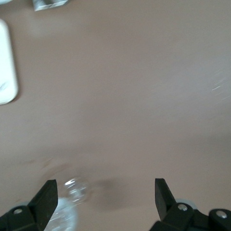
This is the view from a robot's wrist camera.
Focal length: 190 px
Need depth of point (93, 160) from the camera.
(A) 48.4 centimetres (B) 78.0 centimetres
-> A
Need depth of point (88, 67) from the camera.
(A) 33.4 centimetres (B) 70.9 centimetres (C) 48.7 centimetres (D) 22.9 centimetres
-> C
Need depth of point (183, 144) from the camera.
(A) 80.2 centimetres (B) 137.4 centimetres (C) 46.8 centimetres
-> C
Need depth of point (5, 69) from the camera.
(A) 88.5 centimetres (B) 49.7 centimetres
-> B
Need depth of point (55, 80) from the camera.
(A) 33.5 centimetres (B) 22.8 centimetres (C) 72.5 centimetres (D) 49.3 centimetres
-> D
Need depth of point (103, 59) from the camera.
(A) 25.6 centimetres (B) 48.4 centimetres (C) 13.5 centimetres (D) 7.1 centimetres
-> B
